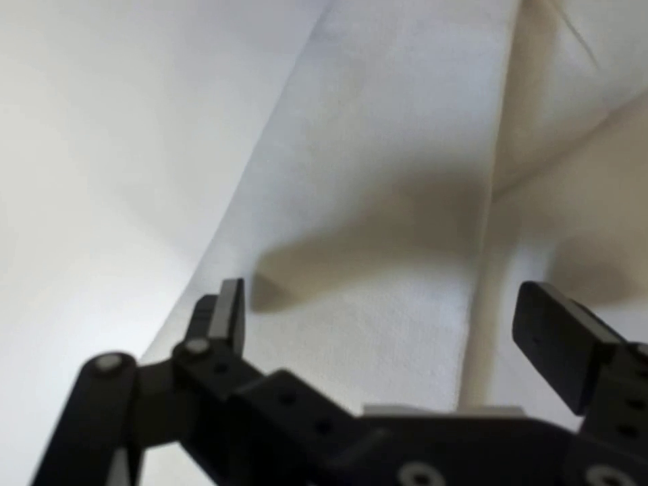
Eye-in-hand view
The surface at (91, 451) and the surface at (181, 158): which of them is farther from the lens?
A. the surface at (181, 158)
B. the surface at (91, 451)

A. the surface at (181, 158)

Which object, the surface at (635, 268) or the surface at (141, 388), has more distance to the camera?
A. the surface at (635, 268)
B. the surface at (141, 388)

A. the surface at (635, 268)

Give the depth of the surface at (88, 412) relative to the camera.
A. 169 millimeters
B. 91 millimeters

B. 91 millimeters

the camera and the surface at (136, 92) less than 300 millimeters apart?
A. No
B. Yes

B. Yes

Tell me the distance from the viewpoint to the surface at (422, 254).
A. 177 millimeters
B. 370 millimeters

A. 177 millimeters

